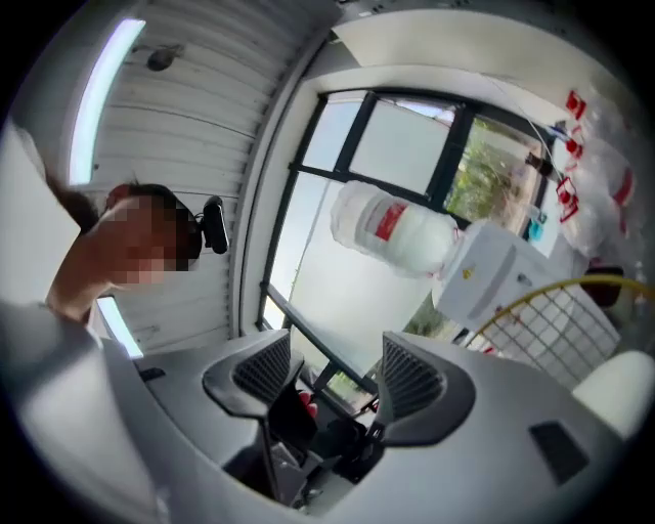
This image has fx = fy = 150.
Find the distance between the spot at pixel 365,264 and the camera. In centimeters, please.
=> About 127 cm.
Find the distance between the spot at pixel 392,186 and the camera. In centimeters, please.
=> About 100 cm.
Find the distance between the spot at pixel 392,198 and the camera. In centimeters, please.
=> About 52 cm.
Find the distance between the spot at pixel 369,388 and the camera. In centimeters, please.
=> About 126 cm.
Find the distance between the spot at pixel 353,261 and the camera. In centimeters, please.
=> About 133 cm.
Find the distance between the spot at pixel 357,361 and the camera. In centimeters, please.
=> About 142 cm.
